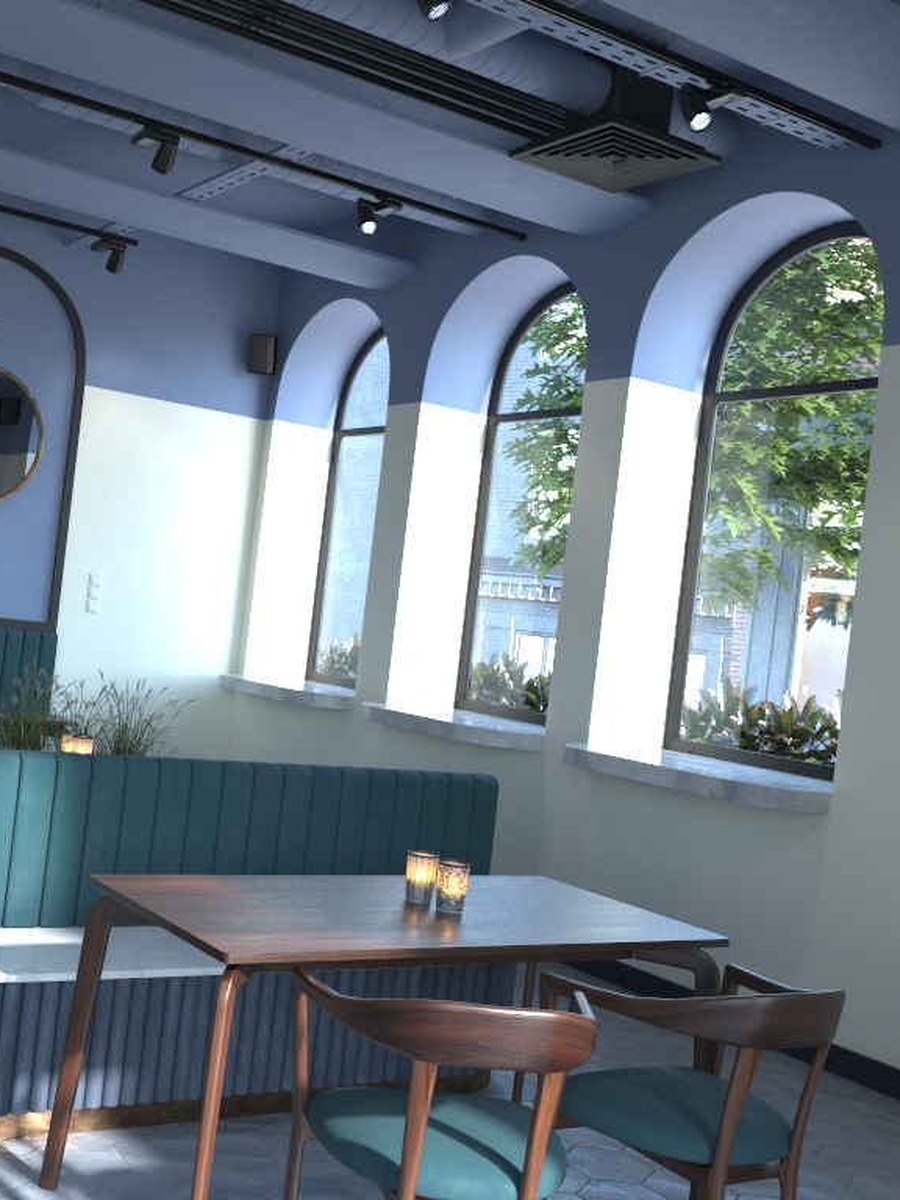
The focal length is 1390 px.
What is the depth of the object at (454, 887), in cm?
338.6
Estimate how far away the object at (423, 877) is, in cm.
346.8
